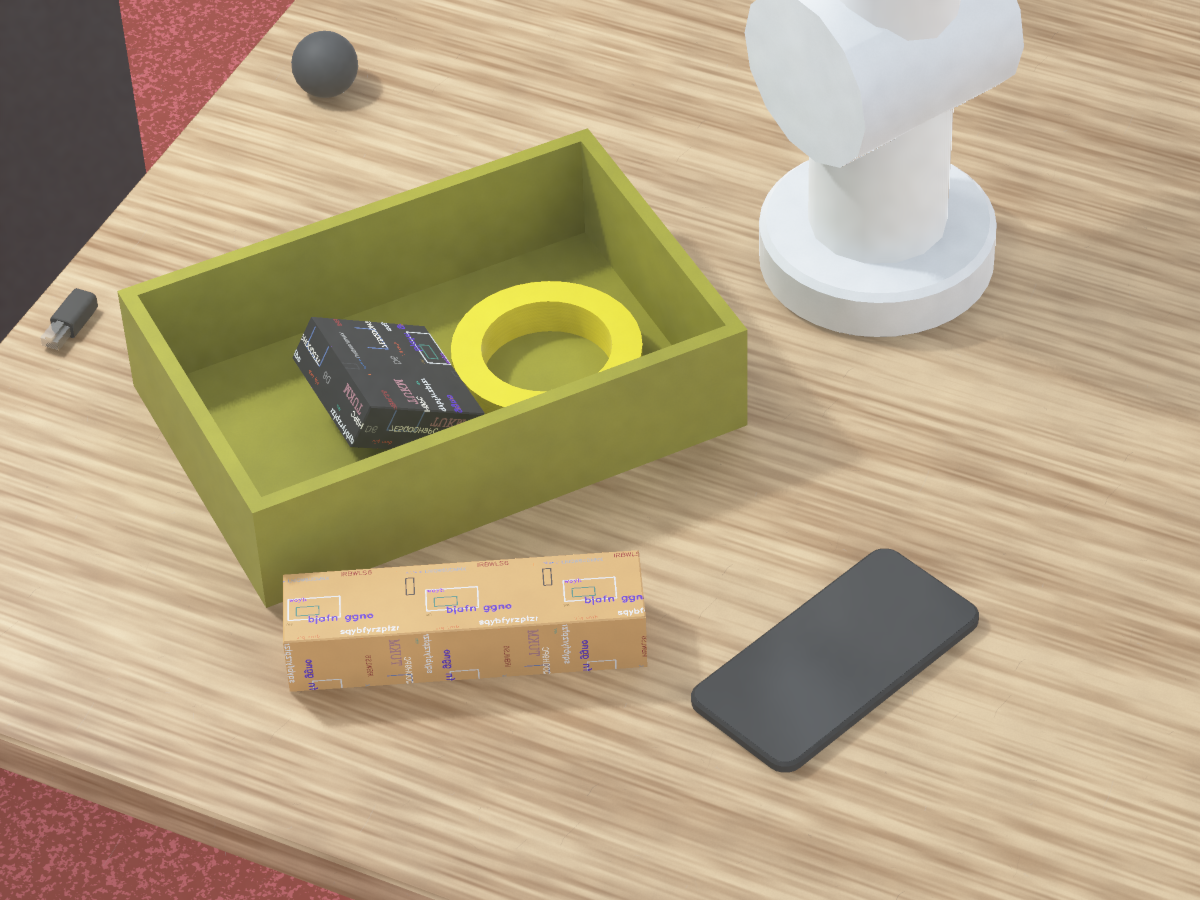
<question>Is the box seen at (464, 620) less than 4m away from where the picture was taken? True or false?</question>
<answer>True.</answer>
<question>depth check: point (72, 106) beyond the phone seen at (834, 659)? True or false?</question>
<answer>True.</answer>
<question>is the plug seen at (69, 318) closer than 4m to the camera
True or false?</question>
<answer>True.</answer>
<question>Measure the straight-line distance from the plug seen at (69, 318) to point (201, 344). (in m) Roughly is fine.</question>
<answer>0.1</answer>
